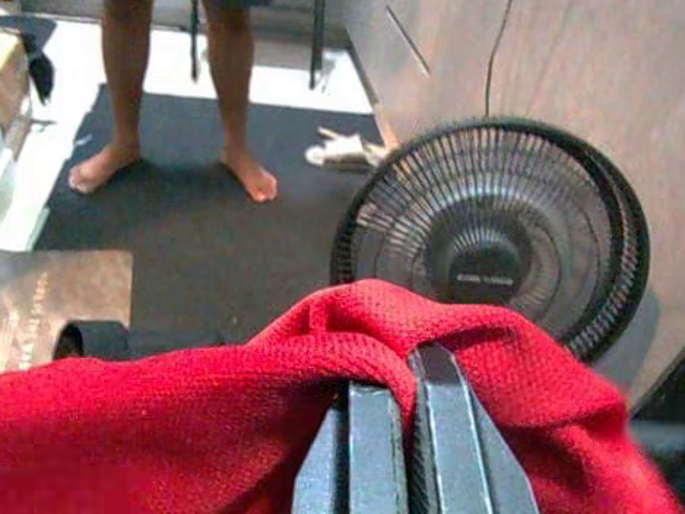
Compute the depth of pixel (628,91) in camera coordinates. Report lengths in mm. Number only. 771
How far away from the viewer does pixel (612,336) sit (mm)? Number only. 649
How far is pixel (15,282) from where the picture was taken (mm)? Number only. 1058
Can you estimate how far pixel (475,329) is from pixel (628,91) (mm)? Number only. 777
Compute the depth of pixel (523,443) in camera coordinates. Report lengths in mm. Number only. 107
